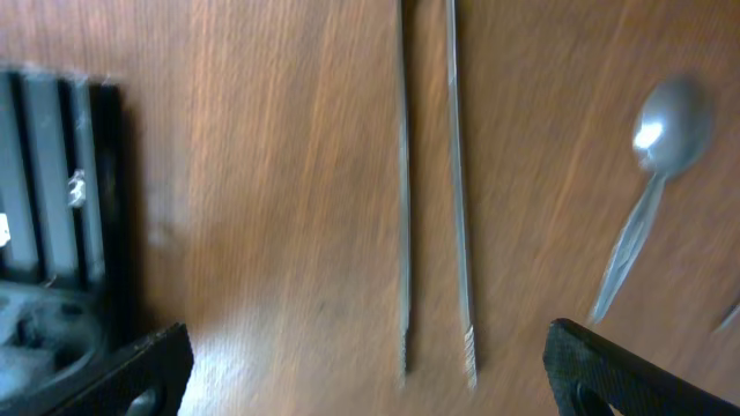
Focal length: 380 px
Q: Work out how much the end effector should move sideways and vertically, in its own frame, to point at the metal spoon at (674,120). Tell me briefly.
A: It's 14.4 centimeters to the right and 3.3 centimeters up.
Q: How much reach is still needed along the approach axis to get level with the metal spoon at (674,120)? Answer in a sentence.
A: Ignoring sideways offset, the metal spoon at (674,120) is ahead of the fingertips along the gripper's pointing direction by 10.6 centimeters.
